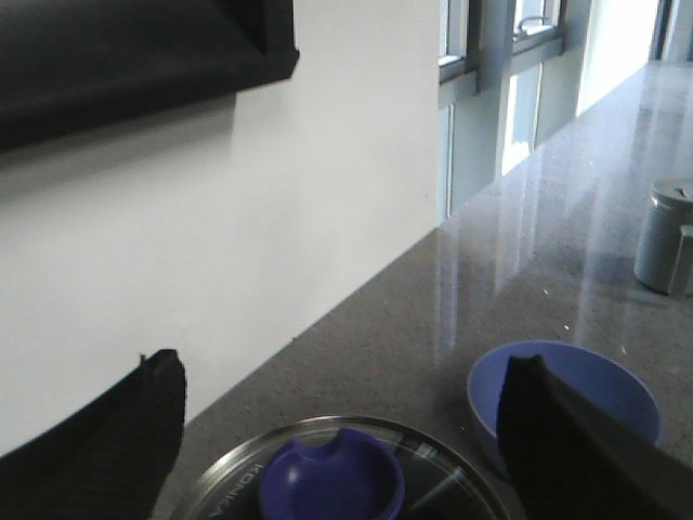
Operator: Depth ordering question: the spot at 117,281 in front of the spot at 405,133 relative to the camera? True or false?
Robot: true
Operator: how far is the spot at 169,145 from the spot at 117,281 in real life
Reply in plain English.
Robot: The vector from the spot at 117,281 to the spot at 169,145 has a length of 0.113 meters.
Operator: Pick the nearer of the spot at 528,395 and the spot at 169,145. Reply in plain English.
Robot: Between the spot at 528,395 and the spot at 169,145, the one more in the foreground is the spot at 528,395.
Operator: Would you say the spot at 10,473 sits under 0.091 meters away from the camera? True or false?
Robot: true
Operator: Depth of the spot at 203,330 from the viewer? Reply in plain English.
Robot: In this image, the depth of the spot at 203,330 is roughly 0.499 meters.
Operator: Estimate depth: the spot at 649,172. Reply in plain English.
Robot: The spot at 649,172 lies at roughly 1.018 meters from the camera.
